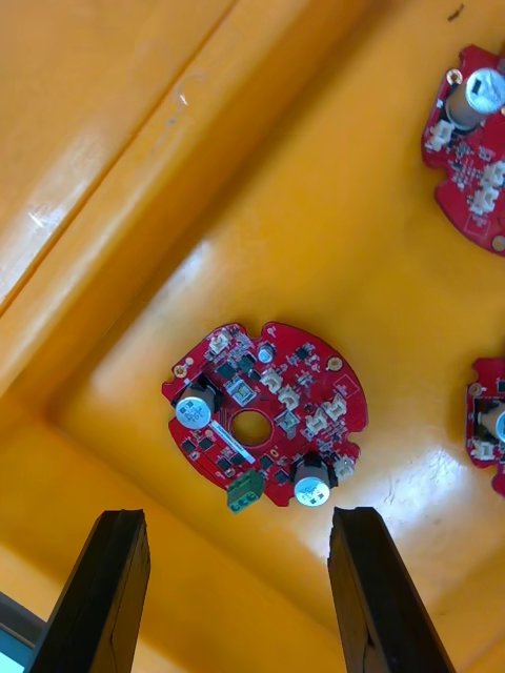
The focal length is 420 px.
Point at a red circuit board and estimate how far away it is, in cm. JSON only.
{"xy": [300, 361], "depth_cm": 18.1}
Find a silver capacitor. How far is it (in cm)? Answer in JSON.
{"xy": [481, 95], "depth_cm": 14.9}
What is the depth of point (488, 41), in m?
0.168
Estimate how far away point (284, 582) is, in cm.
22.0
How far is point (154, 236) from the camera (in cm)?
14.7
